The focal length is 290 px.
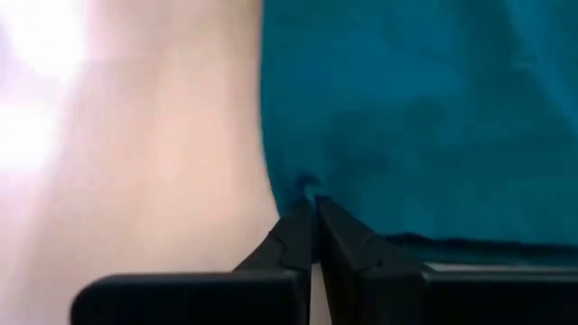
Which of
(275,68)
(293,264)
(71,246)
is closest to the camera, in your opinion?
(293,264)

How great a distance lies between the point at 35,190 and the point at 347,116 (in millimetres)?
125

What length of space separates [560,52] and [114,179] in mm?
203

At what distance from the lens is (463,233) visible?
10.9 centimetres

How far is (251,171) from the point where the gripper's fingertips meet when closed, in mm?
28

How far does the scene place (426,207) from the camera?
0.370 feet

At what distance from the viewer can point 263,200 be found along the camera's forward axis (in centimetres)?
10.6

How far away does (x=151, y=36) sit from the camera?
0.136 meters

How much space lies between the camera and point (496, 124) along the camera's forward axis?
125mm

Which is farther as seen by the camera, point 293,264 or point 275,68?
point 275,68

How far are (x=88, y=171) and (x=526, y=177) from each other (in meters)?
0.175

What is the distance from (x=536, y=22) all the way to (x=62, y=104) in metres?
0.220

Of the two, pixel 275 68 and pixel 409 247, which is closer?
pixel 409 247

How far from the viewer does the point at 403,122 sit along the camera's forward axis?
0.402 feet

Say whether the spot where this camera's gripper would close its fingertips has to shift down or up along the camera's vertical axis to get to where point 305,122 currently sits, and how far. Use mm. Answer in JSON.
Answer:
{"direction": "up", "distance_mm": 34}

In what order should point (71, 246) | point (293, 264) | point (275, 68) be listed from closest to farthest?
point (293, 264) → point (71, 246) → point (275, 68)

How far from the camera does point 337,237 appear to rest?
0.075m

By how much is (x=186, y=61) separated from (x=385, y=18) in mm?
95

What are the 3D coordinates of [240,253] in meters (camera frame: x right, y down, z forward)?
(-0.016, 0.031, 0.097)

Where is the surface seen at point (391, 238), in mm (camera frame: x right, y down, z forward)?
(39, 29, 108)

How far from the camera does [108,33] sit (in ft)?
0.454

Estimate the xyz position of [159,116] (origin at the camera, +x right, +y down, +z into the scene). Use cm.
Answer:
(-5.2, -1.8, 11.9)

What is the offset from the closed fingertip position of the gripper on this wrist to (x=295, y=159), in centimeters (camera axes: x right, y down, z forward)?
(-0.7, -1.9, 0.6)

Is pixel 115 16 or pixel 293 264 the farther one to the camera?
pixel 115 16

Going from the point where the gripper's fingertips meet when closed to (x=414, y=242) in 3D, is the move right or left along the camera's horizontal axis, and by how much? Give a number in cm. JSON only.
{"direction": "right", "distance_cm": 3.7}

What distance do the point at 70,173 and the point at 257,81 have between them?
0.270 ft

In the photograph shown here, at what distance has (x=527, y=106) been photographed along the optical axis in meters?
0.126
